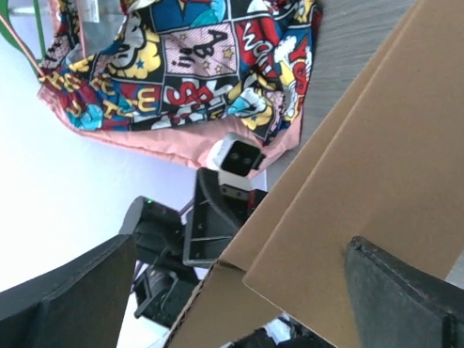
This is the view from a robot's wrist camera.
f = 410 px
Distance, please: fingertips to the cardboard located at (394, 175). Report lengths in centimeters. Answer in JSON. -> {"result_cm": 6.4}
